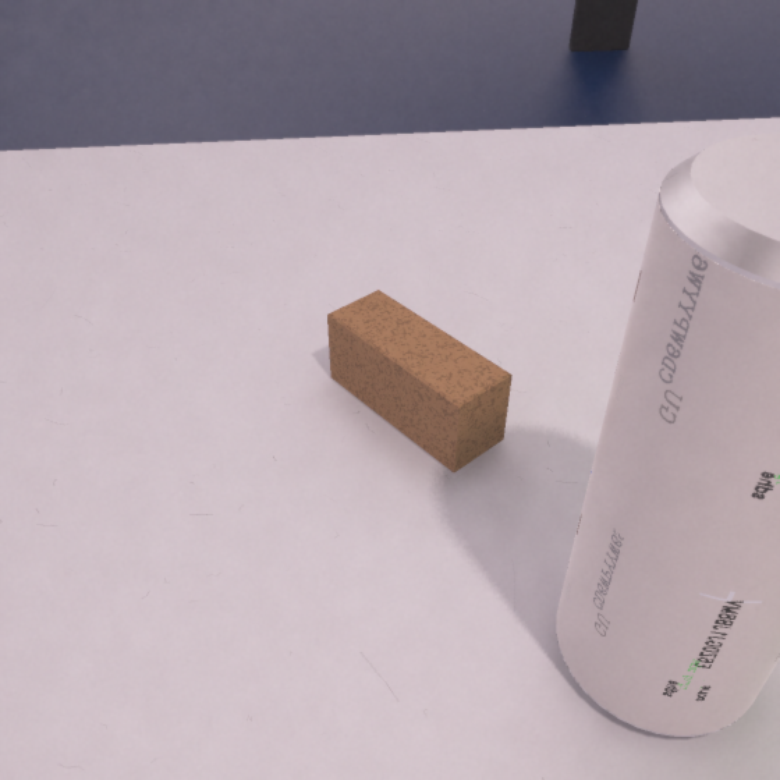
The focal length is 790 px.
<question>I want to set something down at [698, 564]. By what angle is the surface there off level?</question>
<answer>90 deg.</answer>
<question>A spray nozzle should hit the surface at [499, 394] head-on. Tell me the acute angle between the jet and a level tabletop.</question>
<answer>0 deg.</answer>
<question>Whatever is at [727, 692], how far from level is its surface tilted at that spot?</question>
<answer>90 deg.</answer>
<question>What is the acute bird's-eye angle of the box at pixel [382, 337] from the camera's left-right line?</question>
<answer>49 deg.</answer>
